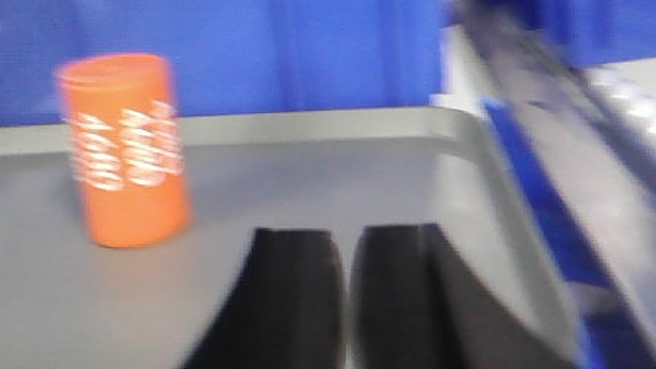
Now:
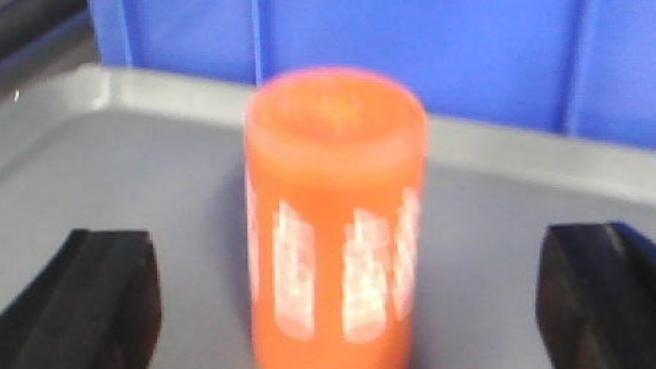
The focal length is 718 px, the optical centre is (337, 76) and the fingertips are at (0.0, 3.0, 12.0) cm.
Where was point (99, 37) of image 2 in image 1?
out of view
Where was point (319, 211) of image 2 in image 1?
[103, 112]
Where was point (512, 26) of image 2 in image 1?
[246, 50]
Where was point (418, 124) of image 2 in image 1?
[156, 66]
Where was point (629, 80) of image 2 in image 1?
[322, 73]
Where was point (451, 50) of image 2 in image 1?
[213, 72]
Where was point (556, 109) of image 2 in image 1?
[286, 98]
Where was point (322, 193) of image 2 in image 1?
[102, 101]
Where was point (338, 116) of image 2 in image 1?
[108, 67]
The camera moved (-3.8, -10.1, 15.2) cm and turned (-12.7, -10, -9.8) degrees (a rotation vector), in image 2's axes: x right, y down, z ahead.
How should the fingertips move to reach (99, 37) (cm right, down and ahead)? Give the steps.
Match in image 1: out of view, so can't triangulate
Depth: about 35.3 cm
Right of the camera = (x - centre x) * depth / focal length = (99 - 337) * 35.3 / 718 = -11.7 cm
Down from the camera = (y - centre y) * depth / focal length = (37 - 76) * 35.3 / 718 = -1.9 cm
Offset = (right, down, depth) - fingertips = (-11.7, -1.9, 35.3) - (0.0, 3.0, 12.0) = (-11.7, -4.9, 23.3) cm
Is that point where the fingertips would close? no
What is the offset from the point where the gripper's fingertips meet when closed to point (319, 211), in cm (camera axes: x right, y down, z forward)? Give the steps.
Match in image 1: (103, 112)
Lens distortion: small
With the camera's turn undone = (103, 112) rotated by (12.7, 10, 9.8) degrees = (243, -76)
Shift in y = -76 - 211 = -287 px
Pixels from centre = -76 - 76 = -152 px
Depth = (focal length * move down - pixels from centre * move ahead) / shift = (718 * (-10.1) - (-152) * 15.2) / (-287) = (-7251.8 - (-2310.4)) / (-287) = -4941.4 / (-287) = 17.2 cm
Right of the camera = (x - centre x) * depth / focal length = (319 - 337) * 17.2 / 718 = -0.4 cm
Down from the camera = (y - centre y) * depth / focal length = (211 - 76) * 17.2 / 718 = 3.2 cm
Offset = (right, down, depth) - fingertips = (-0.4, 3.2, 17.2) - (0.0, 3.0, 12.0) = (-0.4, 0.2, 5.2) cm
Is that point where the fingertips would close? no
